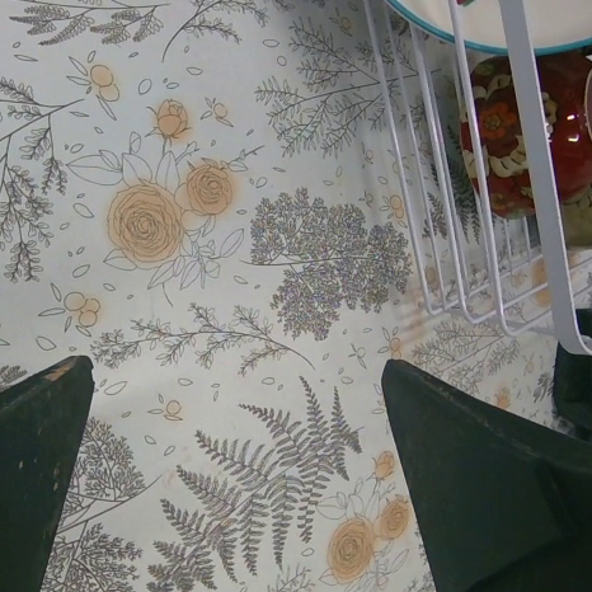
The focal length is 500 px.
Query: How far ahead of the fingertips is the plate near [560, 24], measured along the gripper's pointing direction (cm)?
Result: 21.0cm
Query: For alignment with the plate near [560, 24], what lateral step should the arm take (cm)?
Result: Right: 17.4cm
